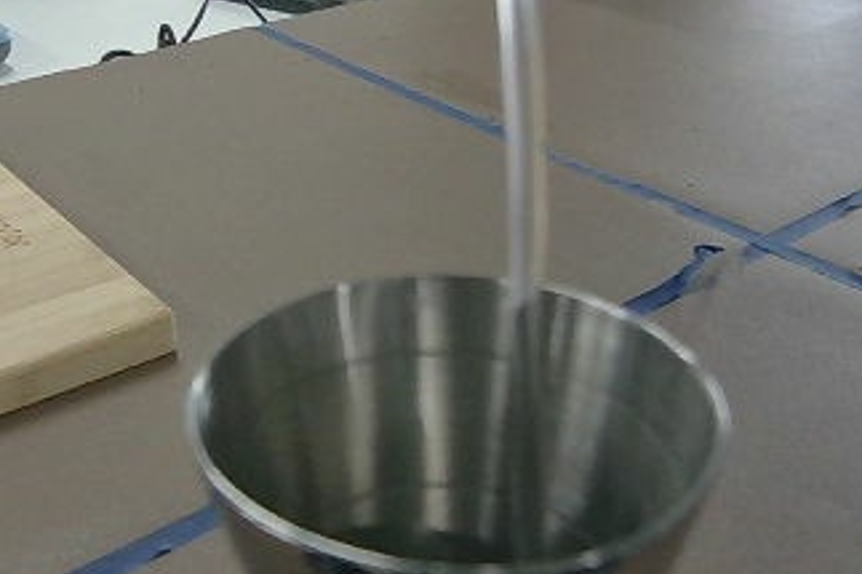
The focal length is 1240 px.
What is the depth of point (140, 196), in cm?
58.6
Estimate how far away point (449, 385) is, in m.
0.151
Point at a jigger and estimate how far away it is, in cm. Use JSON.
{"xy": [457, 492], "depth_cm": 15.3}
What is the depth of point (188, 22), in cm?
117.4
